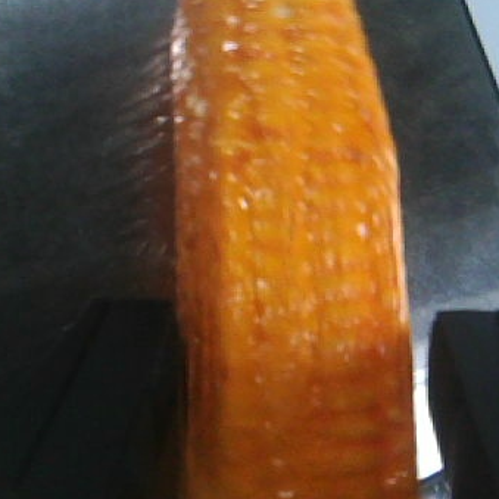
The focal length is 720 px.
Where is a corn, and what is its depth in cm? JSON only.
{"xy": [292, 298], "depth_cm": 11.0}
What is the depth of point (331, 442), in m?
0.11
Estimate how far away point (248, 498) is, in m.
0.10
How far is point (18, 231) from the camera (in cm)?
13.7
